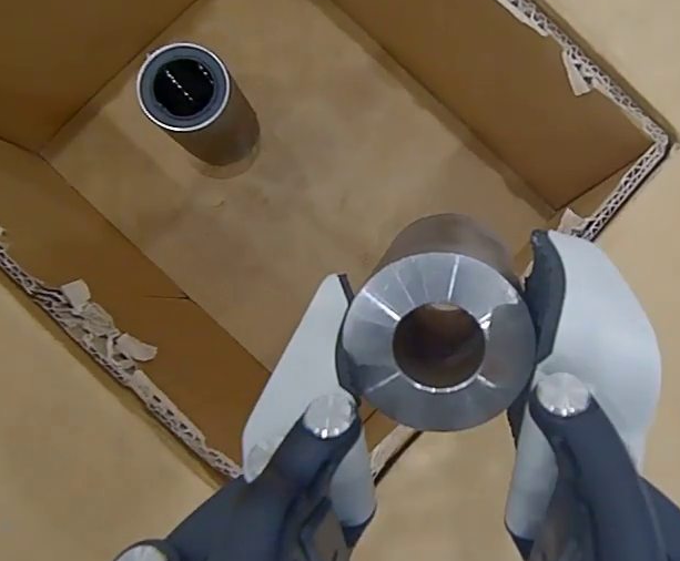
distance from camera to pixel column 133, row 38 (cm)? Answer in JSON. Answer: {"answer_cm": 37.9}
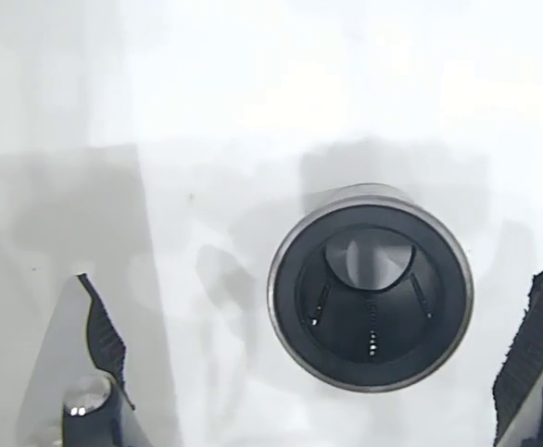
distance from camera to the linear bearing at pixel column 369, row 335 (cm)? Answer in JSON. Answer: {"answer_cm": 11.6}
